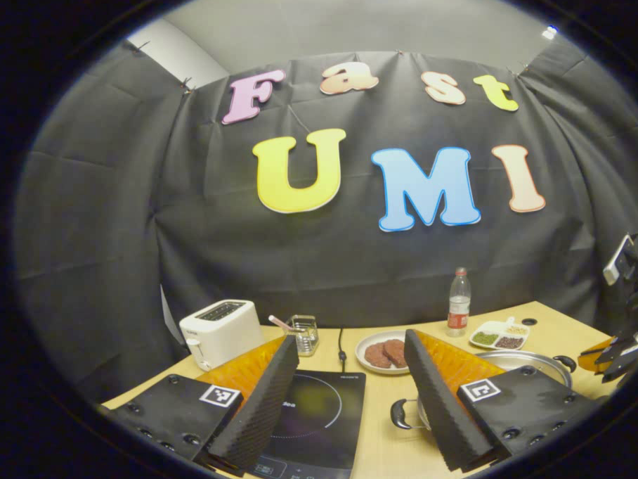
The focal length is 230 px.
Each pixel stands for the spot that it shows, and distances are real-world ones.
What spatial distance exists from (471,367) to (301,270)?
718 millimetres

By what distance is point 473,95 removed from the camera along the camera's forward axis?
0.612 metres

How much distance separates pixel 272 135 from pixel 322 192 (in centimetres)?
36.1

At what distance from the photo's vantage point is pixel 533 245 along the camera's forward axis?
0.563m

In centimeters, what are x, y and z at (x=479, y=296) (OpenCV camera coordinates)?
(57.7, 24.0, 63.9)

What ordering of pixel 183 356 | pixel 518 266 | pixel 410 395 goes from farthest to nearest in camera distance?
pixel 183 356 → pixel 518 266 → pixel 410 395

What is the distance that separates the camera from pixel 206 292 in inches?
33.05

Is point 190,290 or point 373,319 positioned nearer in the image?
point 373,319

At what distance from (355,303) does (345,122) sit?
77.1 centimetres

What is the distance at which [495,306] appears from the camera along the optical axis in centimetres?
61.6

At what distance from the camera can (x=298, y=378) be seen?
15.84 inches

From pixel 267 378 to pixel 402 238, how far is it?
698 mm

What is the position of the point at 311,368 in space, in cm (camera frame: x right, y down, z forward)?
(-3.0, 39.8, 51.6)

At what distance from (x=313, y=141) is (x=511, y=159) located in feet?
2.635

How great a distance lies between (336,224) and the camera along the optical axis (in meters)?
0.752

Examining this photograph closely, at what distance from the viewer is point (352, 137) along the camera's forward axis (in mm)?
747

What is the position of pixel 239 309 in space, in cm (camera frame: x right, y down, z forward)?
(-22.7, 21.9, 57.5)

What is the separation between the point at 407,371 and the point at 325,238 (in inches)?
20.74

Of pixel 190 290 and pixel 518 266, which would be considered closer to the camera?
pixel 518 266

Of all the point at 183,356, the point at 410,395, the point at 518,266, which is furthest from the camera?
the point at 183,356

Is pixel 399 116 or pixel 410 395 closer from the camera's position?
pixel 410 395

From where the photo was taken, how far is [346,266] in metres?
0.750

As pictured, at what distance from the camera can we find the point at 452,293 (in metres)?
0.557
